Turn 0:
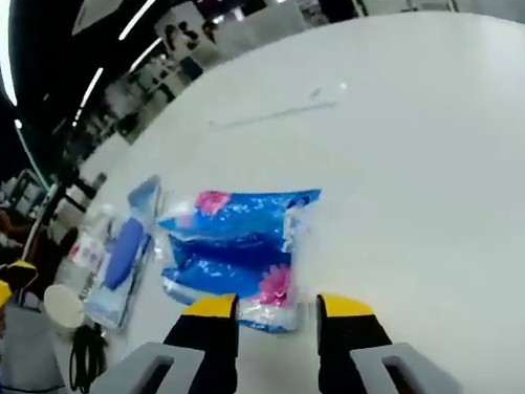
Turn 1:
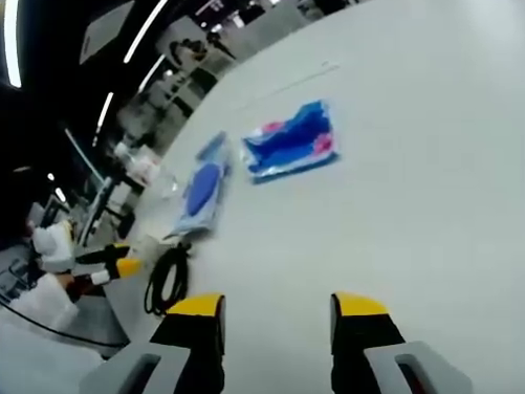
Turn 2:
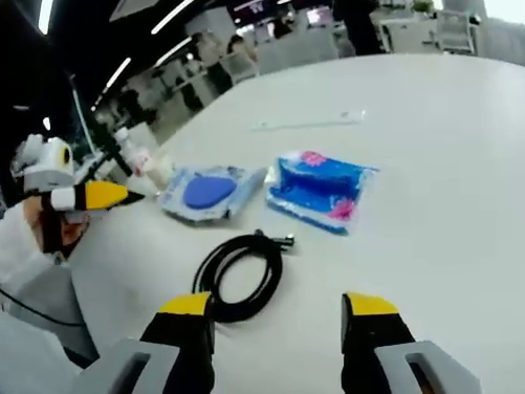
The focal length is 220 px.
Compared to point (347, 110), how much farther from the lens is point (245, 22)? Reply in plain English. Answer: 94.2 inches, approximately.
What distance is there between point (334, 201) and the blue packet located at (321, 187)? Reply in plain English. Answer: Somewhere around 1.0 inches.
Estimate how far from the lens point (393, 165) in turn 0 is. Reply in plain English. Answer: That's 5.9 inches.
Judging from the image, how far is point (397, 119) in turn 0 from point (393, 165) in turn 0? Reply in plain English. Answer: It comes to 2.5 inches.
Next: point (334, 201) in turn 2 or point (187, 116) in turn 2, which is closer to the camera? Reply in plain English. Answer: Point (334, 201) in turn 2 is closer.
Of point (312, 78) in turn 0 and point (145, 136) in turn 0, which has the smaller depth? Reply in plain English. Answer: Point (312, 78) in turn 0 is the nearer one.
